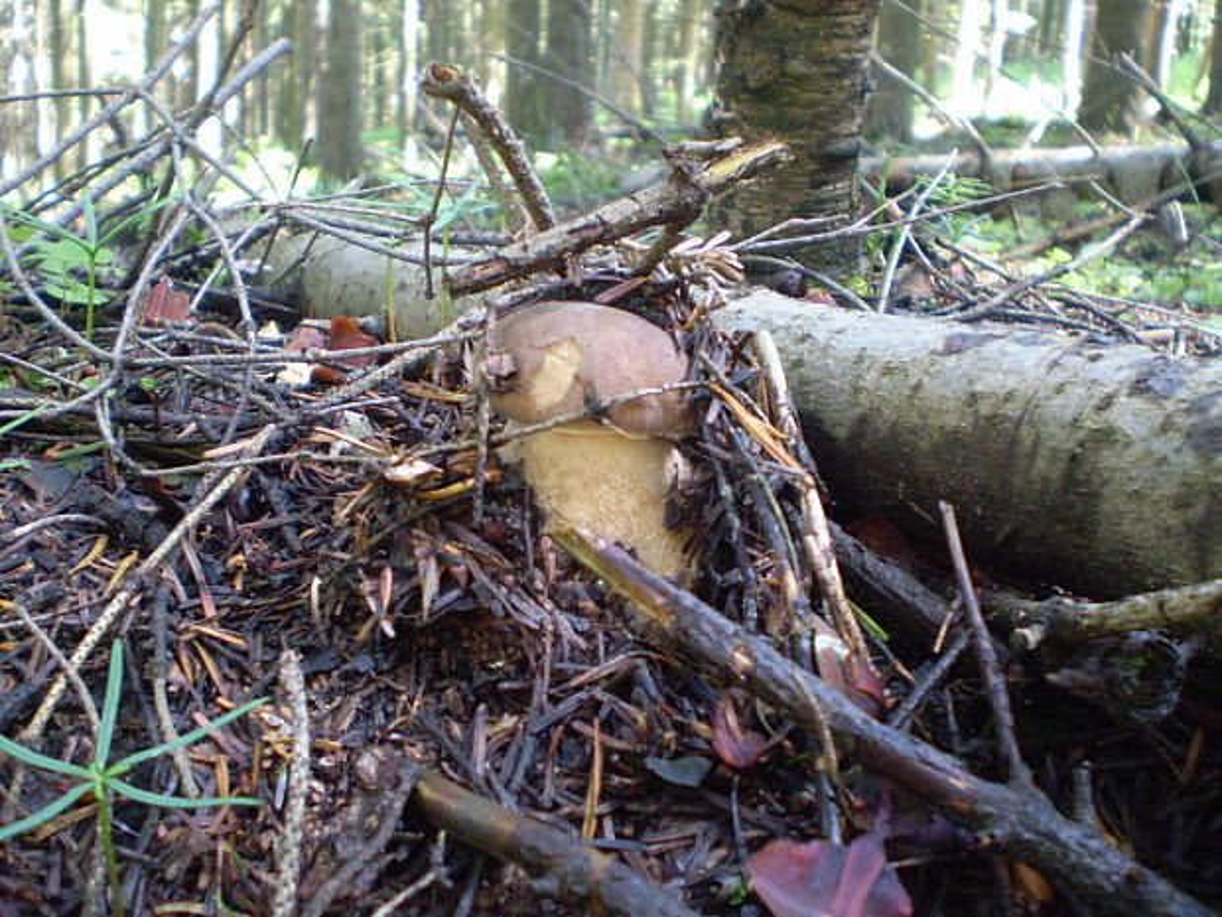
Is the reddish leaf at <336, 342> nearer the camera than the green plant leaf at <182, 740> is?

No

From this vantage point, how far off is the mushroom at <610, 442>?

38.5 cm

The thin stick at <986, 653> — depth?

32.2 cm

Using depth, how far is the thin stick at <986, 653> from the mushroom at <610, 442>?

13.6 cm

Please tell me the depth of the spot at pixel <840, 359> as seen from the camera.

44.4 cm

